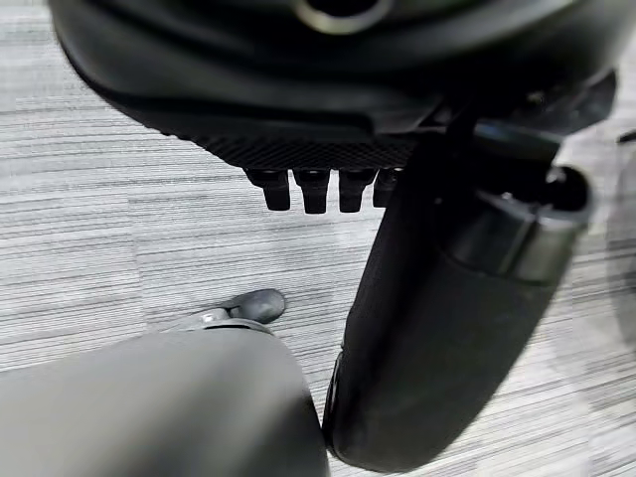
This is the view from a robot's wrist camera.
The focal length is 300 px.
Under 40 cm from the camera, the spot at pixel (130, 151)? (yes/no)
no

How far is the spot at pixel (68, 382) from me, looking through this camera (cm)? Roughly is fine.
8 cm

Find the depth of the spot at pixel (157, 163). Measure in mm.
565 mm

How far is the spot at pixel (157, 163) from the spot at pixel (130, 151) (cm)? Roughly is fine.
5 cm

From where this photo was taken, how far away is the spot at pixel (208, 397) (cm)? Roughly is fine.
9 cm

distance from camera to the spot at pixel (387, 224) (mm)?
63 mm

